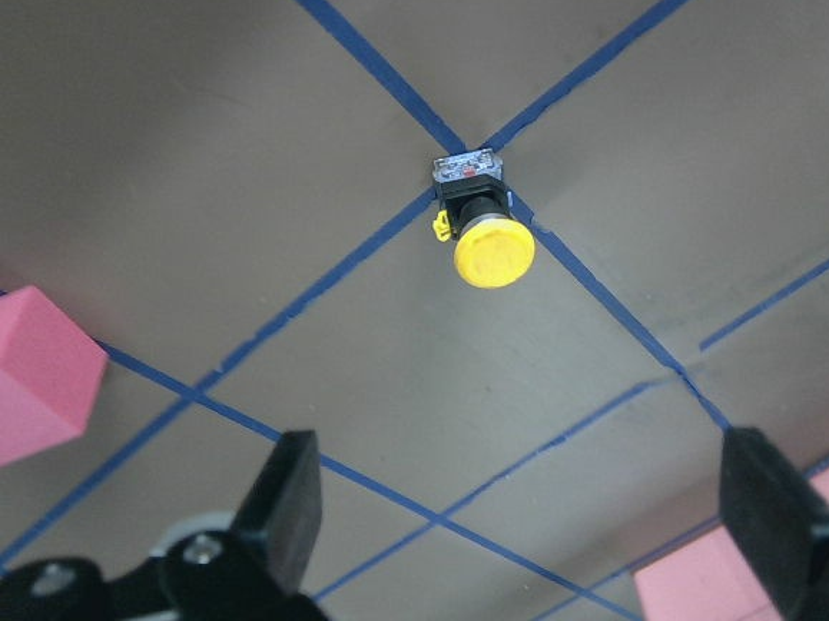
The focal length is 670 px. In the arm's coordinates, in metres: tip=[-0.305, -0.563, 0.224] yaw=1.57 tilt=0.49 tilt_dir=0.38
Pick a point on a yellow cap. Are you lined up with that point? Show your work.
Yellow cap: at (494, 252)
Where the gripper would land: (413, 92)
Gap right in the image ~ 0.024 m
Gap up in the image ~ -0.049 m
Image right, in the arm's axes = (cos(yaw), sin(yaw)) = (cos(1.57), sin(1.57)) = (0.001, 1.000)
Image up, in the arm's axes = (-sin(yaw), cos(yaw)) = (-1.000, 0.001)
Move = gap right * image right + gap up * image up = 0.024 * (0.001, 1.000) + (-0.049) * (-1.000, 0.001) = (0.049, 0.024) m
Target = tip + move = (-0.305, -0.563) + (0.049, 0.024) = (-0.256, -0.539) m
Length of the move = sqrt(0.049**2 + 0.024**2) = 0.055 m
Lined up (within 0.02 m)? 0.055 >= 0.02, so no
